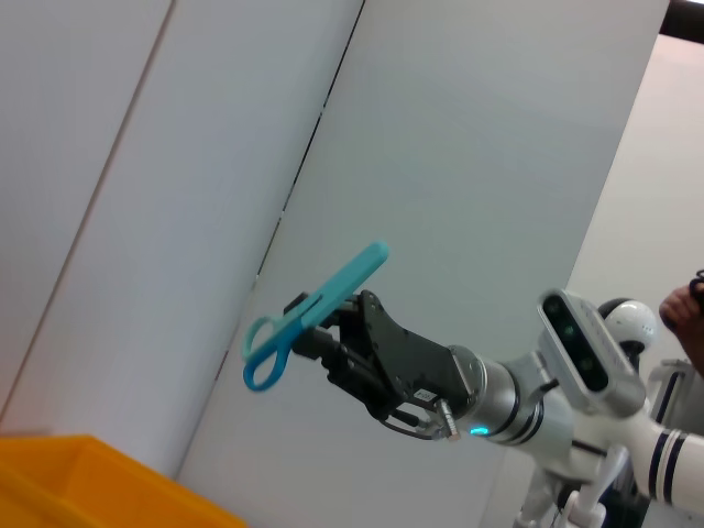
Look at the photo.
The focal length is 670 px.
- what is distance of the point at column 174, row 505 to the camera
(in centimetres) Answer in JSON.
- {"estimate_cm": 57.5}
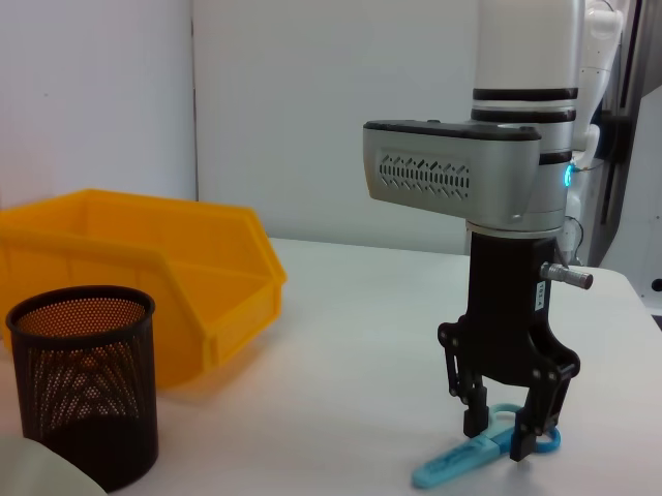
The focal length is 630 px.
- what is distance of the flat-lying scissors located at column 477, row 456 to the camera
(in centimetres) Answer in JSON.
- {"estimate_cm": 41.3}
